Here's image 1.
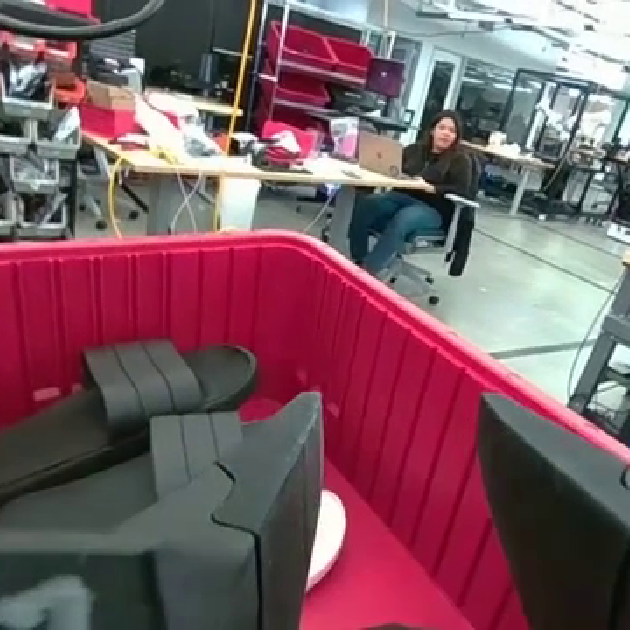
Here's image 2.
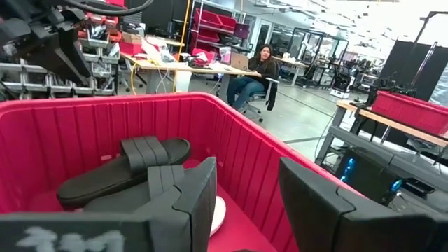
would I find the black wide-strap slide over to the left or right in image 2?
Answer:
left
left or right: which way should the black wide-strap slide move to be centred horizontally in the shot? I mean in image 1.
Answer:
right
